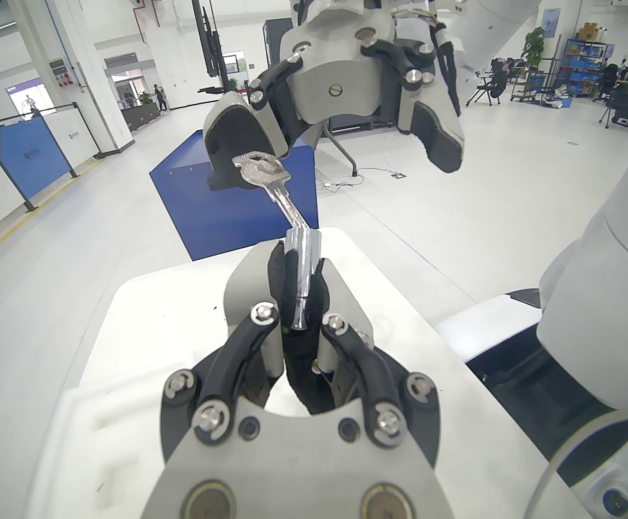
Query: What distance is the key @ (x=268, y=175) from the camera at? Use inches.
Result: Its depth is about 5.5 in.
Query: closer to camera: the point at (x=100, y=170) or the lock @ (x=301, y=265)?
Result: Should be the lock @ (x=301, y=265).
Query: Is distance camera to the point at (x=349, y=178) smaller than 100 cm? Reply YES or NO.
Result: NO
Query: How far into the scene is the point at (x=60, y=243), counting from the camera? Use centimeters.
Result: I'd estimate 210.4 cm.
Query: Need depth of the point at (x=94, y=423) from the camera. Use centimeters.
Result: Somewhere near 29.3 cm.
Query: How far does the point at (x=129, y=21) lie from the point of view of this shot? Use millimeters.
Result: Close to 4594 mm.
